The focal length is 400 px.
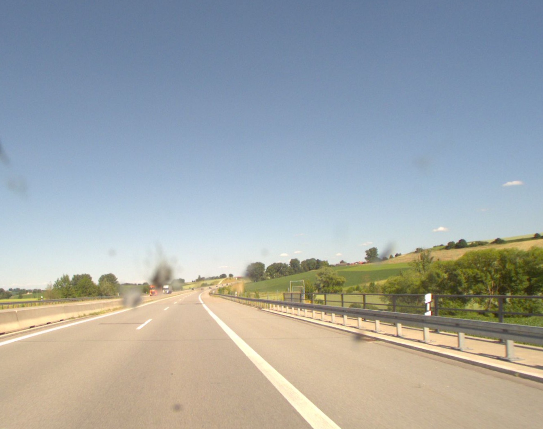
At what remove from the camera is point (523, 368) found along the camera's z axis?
25.1 feet

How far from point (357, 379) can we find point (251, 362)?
2207mm

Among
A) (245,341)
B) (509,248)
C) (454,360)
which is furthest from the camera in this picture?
(509,248)

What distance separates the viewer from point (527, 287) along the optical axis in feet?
277

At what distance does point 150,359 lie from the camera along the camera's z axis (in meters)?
8.17

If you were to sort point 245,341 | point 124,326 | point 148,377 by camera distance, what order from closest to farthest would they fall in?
point 148,377
point 245,341
point 124,326

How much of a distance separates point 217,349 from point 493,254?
283ft

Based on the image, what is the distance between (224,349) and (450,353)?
5026 millimetres

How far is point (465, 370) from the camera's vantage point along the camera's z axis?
25.5 ft

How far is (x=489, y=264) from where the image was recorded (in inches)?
3441

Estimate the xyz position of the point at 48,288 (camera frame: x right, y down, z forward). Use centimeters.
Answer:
(-4071, 1268, 6505)

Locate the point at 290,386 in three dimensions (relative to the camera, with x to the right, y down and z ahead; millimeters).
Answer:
(288, 2662, 6146)

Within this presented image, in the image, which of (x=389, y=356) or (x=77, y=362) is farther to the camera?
(x=389, y=356)

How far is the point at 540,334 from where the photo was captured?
7.85 m

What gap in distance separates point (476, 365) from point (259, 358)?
411 centimetres

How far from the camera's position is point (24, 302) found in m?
43.2

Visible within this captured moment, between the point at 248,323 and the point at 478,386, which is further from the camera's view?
the point at 248,323

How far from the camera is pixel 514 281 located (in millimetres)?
86768

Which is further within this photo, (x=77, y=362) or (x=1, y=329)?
(x=1, y=329)

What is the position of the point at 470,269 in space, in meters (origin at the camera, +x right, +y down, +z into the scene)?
(37.45, 11.49, 87.91)

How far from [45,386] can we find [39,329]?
36.7 feet

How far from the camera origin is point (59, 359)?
7892 millimetres

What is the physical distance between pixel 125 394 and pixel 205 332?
9148 mm
